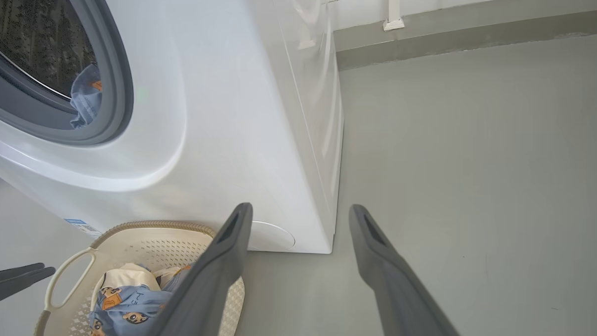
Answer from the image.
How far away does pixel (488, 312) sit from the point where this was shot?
Roughly 316 millimetres.
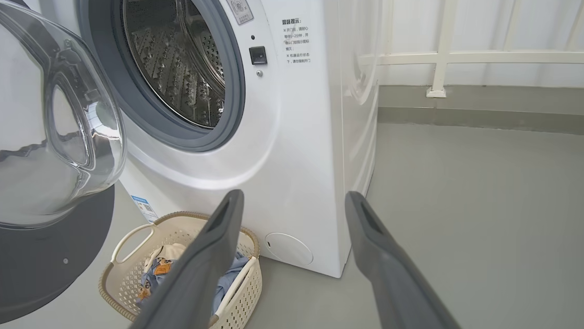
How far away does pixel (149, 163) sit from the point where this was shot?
Roughly 552 millimetres.
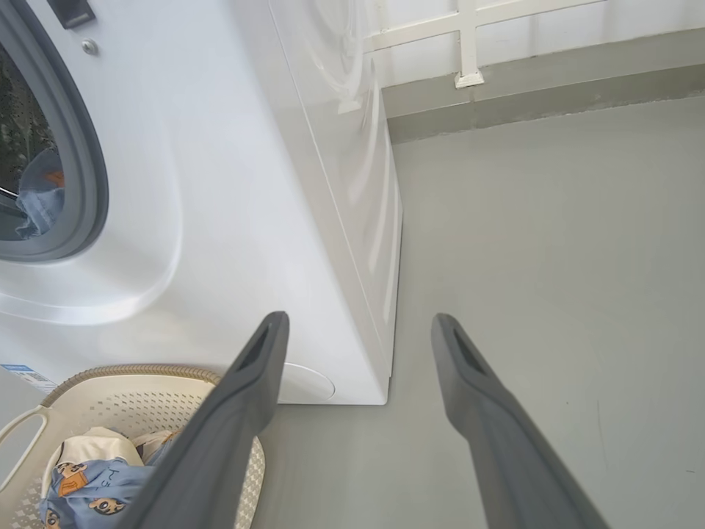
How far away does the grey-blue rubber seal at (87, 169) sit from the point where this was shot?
Roughly 258 millimetres.
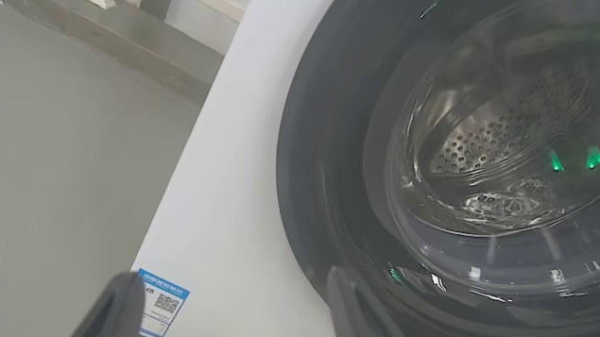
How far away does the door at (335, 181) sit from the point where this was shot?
Roughly 413 millimetres.
